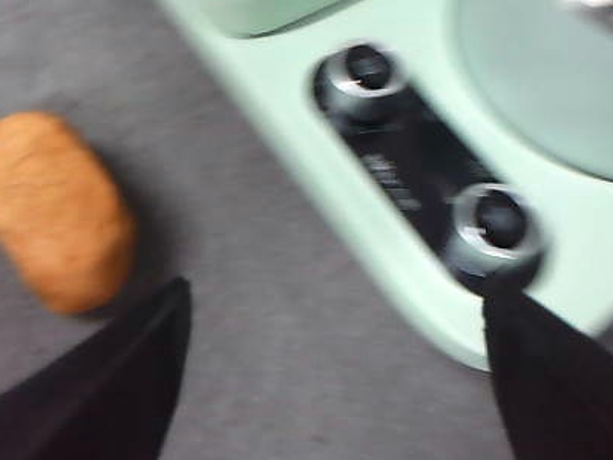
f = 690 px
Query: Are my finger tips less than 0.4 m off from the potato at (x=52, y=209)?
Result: yes
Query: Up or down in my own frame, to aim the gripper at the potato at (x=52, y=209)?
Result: down
